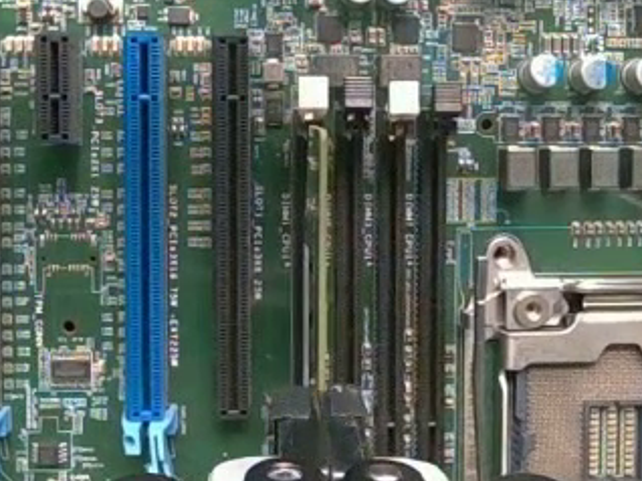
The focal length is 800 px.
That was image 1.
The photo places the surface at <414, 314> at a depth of 20.3 cm.
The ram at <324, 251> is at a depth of 19.4 cm.
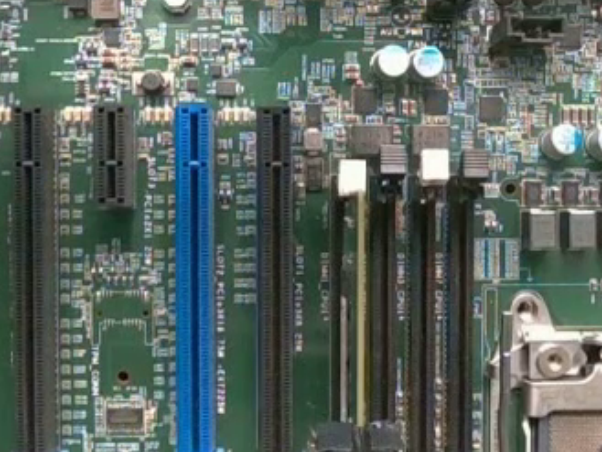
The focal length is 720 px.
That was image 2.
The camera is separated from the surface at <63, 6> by 18.9 cm.
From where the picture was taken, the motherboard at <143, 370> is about 19.2 cm away.
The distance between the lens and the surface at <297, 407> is 19.4 cm.
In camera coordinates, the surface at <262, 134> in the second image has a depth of 18.5 cm.
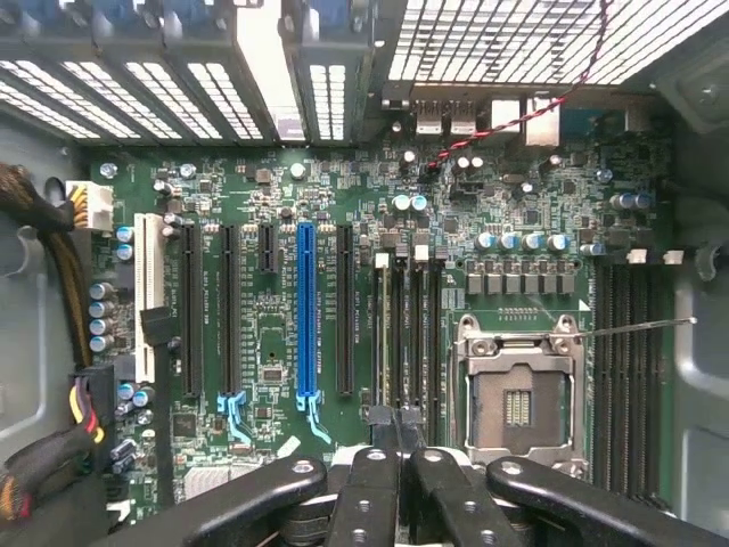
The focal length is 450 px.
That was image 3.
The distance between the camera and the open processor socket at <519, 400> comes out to 25.2 cm.
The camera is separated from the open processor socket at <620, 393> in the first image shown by 21.0 cm.
